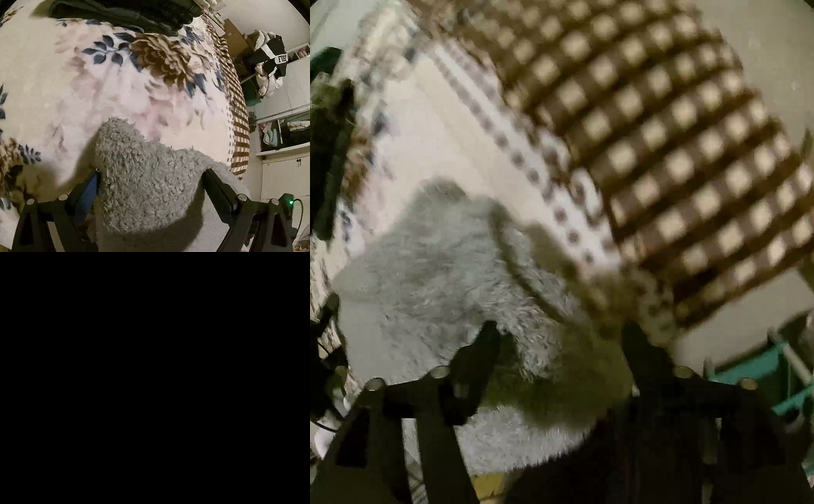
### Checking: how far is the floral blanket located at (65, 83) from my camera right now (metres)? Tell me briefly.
The floral blanket located at (65, 83) lies at roughly 0.138 m from the camera.

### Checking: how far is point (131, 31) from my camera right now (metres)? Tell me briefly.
Point (131, 31) lies at roughly 0.213 m from the camera.

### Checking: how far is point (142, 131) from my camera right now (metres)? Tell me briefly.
Point (142, 131) lies at roughly 0.182 m from the camera.

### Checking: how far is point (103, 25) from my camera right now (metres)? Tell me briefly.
Point (103, 25) lies at roughly 0.181 m from the camera.

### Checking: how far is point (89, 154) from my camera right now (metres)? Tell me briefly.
Point (89, 154) lies at roughly 0.146 m from the camera.

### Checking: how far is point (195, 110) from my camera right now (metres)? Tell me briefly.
Point (195, 110) lies at roughly 0.246 m from the camera.

